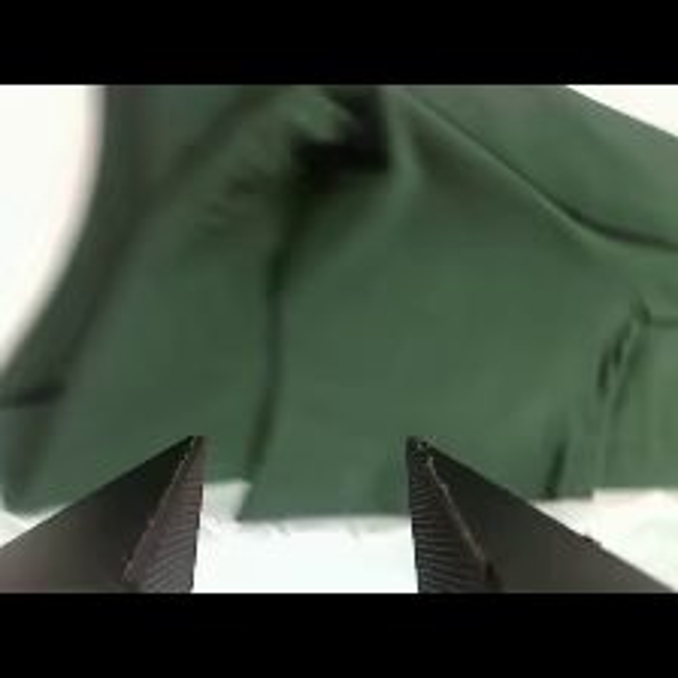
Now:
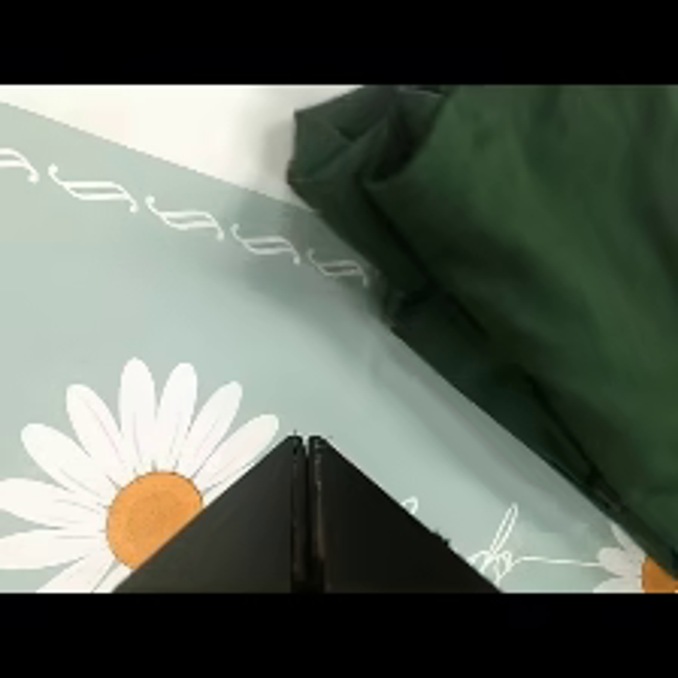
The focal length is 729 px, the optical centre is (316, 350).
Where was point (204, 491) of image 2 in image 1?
out of view
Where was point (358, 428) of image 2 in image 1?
out of view
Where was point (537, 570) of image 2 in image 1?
out of view
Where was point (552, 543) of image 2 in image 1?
out of view
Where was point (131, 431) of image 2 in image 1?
out of view
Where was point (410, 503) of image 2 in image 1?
out of view
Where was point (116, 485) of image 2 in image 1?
out of view
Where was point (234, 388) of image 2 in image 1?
out of view
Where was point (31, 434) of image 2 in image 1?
out of view
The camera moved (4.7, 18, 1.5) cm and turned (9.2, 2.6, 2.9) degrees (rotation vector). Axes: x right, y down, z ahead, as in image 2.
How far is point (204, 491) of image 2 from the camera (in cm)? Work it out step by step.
Match in image 1: out of view, so can't triangulate
Estimated depth ~ 27.6 cm
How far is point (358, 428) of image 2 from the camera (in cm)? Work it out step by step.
Match in image 1: out of view, so can't triangulate
Estimated depth ~ 31.1 cm
